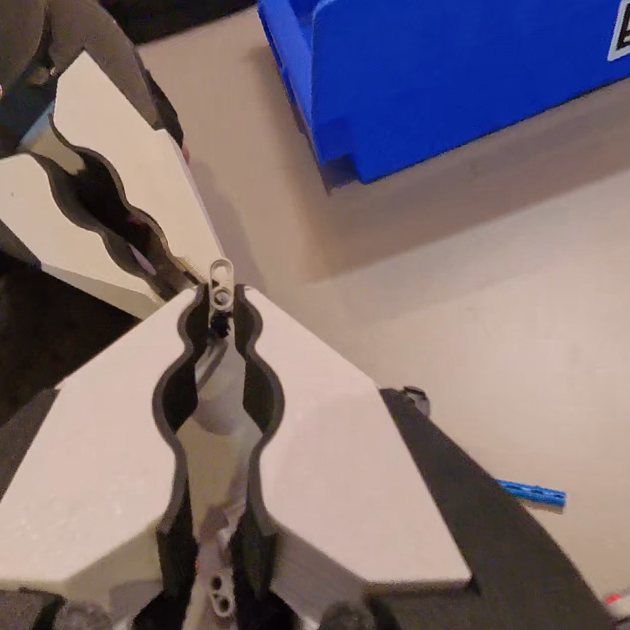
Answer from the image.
> For the log: distance between the surface at (341, 170) and the surface at (102, 484), in millimeters?
258 millimetres
> How far is the surface at (102, 484) from me, looking through this camera, in millimeters?
69 millimetres
> What's the straight distance from the surface at (456, 424) over to the surface at (610, 404), in millimeters?
50 millimetres
> The surface at (506, 90) — depth, in millimeters?
264 millimetres
> Tell me the distance from the camera to the surface at (456, 424). [millimeters]
209 millimetres
> How far does the surface at (241, 371) lie from the point of view of this shot, in millimeters?
245 millimetres
